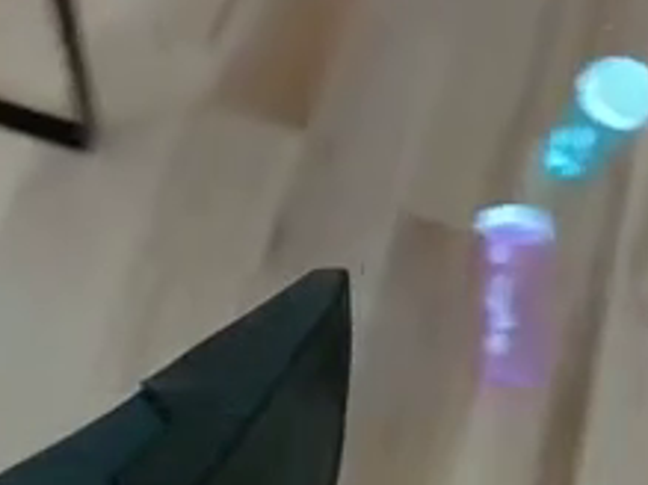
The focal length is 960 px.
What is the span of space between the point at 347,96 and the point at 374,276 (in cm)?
7.6

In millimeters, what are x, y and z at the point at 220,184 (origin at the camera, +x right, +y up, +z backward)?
(-37, 22, -367)

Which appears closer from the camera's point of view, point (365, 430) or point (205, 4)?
point (365, 430)

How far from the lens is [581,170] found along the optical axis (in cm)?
38.2

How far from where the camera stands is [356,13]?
1.311 feet

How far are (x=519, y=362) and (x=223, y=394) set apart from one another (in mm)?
291

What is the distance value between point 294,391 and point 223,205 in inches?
11.25

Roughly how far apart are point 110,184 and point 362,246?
0.309 ft

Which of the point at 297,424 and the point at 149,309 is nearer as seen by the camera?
the point at 297,424

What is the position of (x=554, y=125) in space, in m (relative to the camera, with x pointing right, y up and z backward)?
(0.097, 0.049, -0.390)

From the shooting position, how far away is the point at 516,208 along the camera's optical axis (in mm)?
351

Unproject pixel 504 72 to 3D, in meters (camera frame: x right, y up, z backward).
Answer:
(0.077, 0.072, -0.397)

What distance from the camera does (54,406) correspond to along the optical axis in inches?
13.17

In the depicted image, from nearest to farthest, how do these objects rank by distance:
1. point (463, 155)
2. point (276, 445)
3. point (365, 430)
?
point (276, 445)
point (365, 430)
point (463, 155)

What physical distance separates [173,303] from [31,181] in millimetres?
68

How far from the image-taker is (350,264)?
36.1 centimetres

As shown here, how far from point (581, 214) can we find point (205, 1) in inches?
6.91

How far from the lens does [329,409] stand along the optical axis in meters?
0.10

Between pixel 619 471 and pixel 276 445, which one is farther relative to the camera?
pixel 619 471

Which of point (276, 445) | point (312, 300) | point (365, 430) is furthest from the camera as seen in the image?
point (365, 430)

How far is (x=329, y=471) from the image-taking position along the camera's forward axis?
98mm

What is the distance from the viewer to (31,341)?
34.1cm

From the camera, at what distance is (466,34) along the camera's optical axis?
1.319 feet
